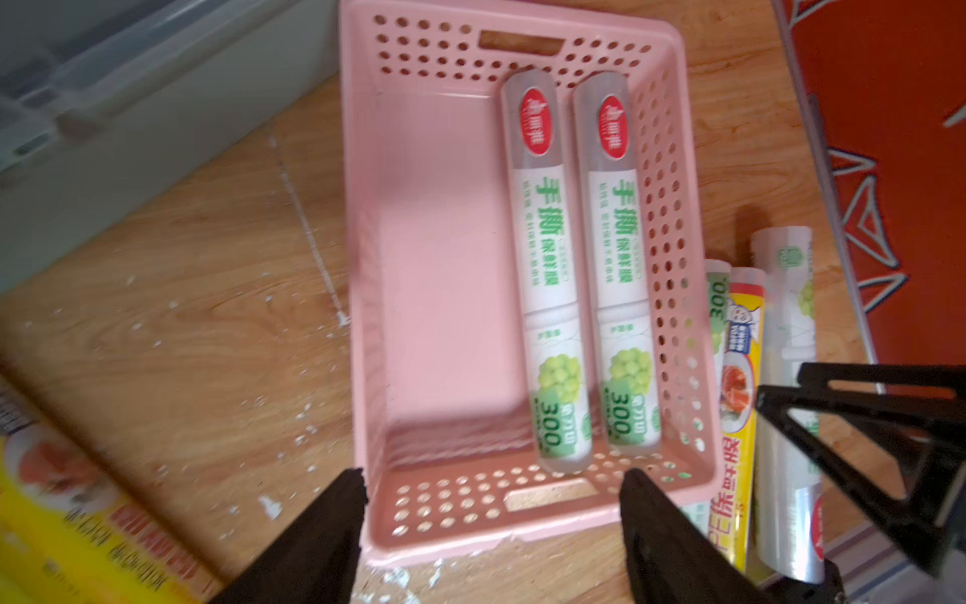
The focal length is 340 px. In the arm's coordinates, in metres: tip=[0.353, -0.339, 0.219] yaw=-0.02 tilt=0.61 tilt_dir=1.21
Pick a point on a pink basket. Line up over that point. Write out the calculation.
Pink basket: pixel (461, 489)
Where the gripper would land: (434, 381)
Error right in the image ≈ 0.018 m
Error up in the image ≈ -0.071 m
Image right, in the arm's axes = (cos(yaw), sin(yaw)) = (cos(-0.02), sin(-0.02)) = (1.000, -0.020)
Image up, in the arm's axes = (-sin(yaw), cos(yaw)) = (0.020, 1.000)
Move = error right · image right + error up · image up = 0.018 · (1.000, -0.020) + (-0.071) · (0.020, 1.000) = (0.017, -0.071) m
Goal = tip + move = (0.353, -0.339) + (0.017, -0.071) = (0.370, -0.410) m
Length of the move = √(0.017² + (-0.071)²) = 0.073 m
Lined up to begin with (within 0.02 m)? 0.073 ≥ 0.02, so no
